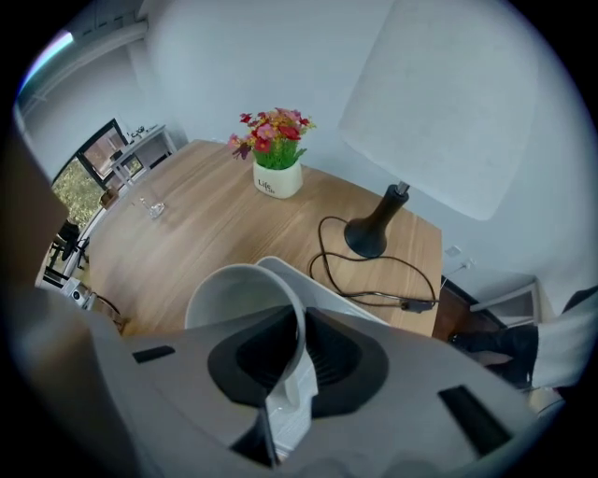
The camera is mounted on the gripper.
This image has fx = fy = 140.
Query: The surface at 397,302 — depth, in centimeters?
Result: 20.9
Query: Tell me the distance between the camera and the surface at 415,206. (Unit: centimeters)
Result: 32.4
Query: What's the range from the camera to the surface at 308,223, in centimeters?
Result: 29.9
